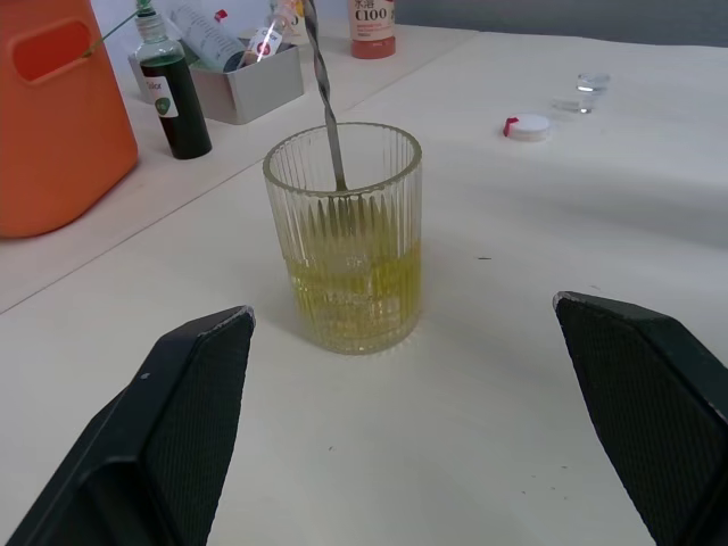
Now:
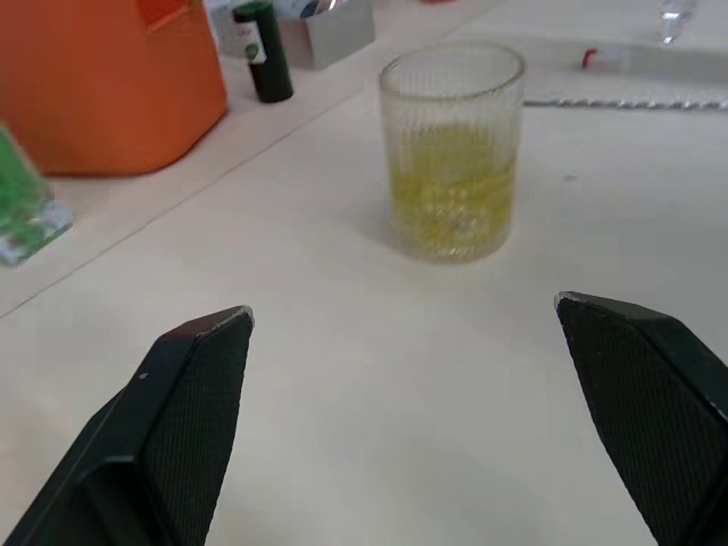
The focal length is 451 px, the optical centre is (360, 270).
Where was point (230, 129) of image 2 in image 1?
[139, 185]
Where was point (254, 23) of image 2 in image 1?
[163, 78]
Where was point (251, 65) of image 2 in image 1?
[163, 119]
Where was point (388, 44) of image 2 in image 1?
[316, 99]
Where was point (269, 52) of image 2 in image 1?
[181, 108]
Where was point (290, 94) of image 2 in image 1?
[208, 150]
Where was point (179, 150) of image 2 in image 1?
[74, 210]
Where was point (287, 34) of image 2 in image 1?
[208, 86]
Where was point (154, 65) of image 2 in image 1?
[40, 120]
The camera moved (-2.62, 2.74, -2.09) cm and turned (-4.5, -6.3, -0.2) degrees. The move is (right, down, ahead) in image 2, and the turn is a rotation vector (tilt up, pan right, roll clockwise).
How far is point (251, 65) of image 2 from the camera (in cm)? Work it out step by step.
Match in image 1: (163, 119)
Lens distortion: small
With the camera's turn undone = (163, 119) rotated by (4.5, 6.3, 0.2) degrees = (215, 85)
Disparity in x = 215 − 251 = -36 px
Pixels from centre = 215 − 360 = -145 px
Depth = (focal length × move right − pixels from centre × move ahead) ÷ disparity = (451 × (-2.62) − (-145) × (-2.09)) ÷ (-36) = (-1181.62 − 303.05) ÷ (-36) = -1484.67 ÷ (-36) = 41.2 cm
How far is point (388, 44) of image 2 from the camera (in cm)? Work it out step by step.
Match in image 1: (316, 99)
Lens distortion: small
With the camera's turn undone = (316, 99) rotated by (4.5, 6.3, 0.2) degrees = (366, 58)
Disparity in x = 366 − 388 = -22 px
Pixels from centre = 366 − 360 = 6 px
Depth = (focal length × move right − pixels from centre × move ahead) ÷ disparity = (451 × (-2.62) − 6 × (-2.09)) ÷ (-22) = (-1181.62 − (-12.54)) ÷ (-22) = -1169.08 ÷ (-22) = 53.1 cm
